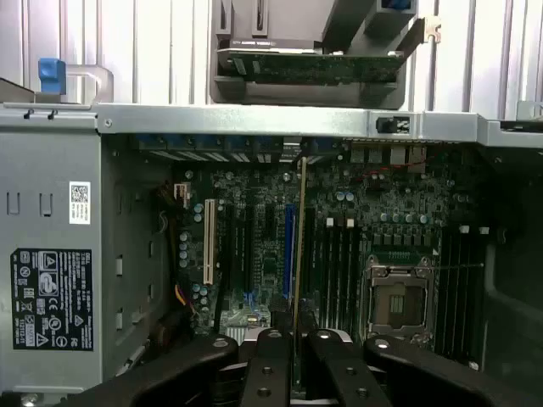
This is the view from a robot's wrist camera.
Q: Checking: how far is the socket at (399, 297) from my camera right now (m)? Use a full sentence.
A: The socket at (399, 297) lies at roughly 0.356 m from the camera.
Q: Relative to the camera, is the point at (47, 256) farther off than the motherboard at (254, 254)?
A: no
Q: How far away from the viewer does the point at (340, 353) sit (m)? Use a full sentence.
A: The camera sees the point at (340, 353) at a depth of 0.094 m.
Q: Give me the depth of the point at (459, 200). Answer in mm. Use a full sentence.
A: The point at (459, 200) has a depth from the camera of 355 mm.
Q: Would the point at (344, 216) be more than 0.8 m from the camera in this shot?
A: no
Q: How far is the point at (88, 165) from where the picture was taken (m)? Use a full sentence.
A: Measured from the camera, the point at (88, 165) is 0.207 m away.
